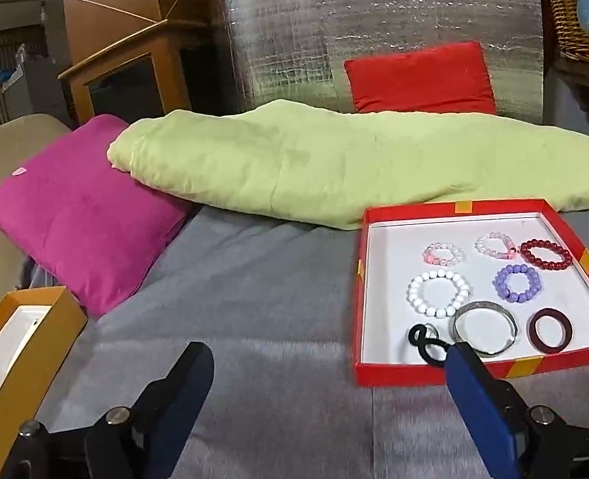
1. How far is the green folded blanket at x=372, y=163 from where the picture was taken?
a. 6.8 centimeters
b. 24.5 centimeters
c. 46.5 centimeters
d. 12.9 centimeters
c
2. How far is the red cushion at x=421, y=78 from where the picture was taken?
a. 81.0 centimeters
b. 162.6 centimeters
a
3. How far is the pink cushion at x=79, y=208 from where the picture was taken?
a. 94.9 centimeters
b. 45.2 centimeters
b
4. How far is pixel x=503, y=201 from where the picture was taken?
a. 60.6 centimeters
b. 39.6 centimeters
b
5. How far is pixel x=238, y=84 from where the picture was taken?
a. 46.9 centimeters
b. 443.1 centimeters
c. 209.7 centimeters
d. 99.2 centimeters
d
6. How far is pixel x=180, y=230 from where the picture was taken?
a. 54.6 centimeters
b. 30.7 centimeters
a
